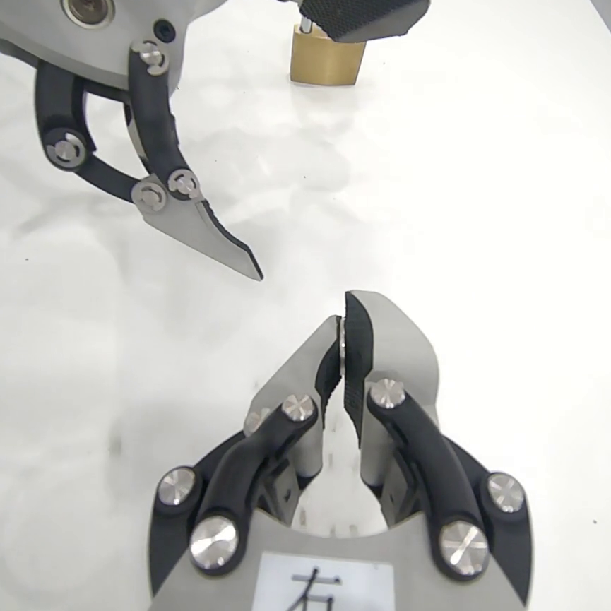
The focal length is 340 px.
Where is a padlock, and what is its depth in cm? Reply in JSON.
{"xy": [325, 61], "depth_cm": 20.8}
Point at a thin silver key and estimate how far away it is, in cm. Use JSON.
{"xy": [340, 346], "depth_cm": 10.6}
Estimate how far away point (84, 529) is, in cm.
13.2
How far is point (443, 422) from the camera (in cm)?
17.1
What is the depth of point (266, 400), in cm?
8.6
